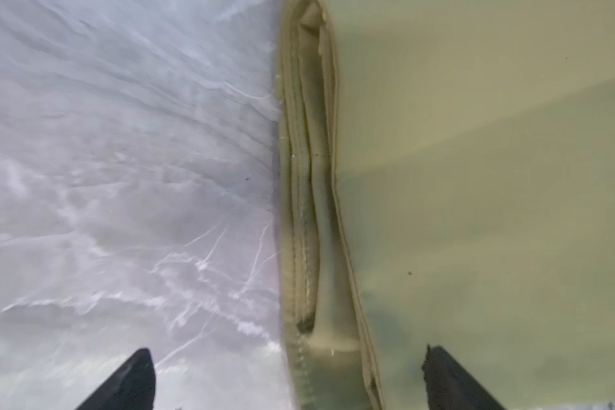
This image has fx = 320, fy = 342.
fingertips to the folded olive skirt at (488, 176) under 200 millimeters? Answer yes or no.

yes

